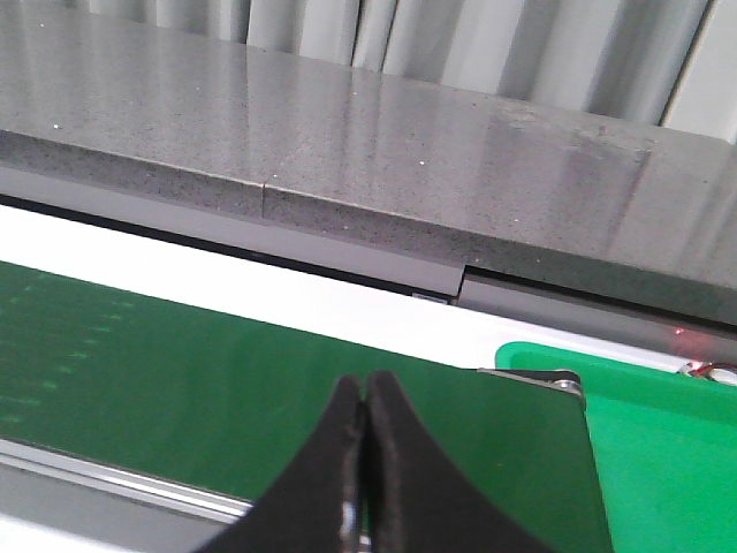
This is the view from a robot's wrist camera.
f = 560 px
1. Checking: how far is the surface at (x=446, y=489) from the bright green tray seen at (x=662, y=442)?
45.8 cm.
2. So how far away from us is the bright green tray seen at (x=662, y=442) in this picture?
45.7 cm.
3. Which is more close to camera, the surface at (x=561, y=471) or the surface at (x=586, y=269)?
The surface at (x=561, y=471).
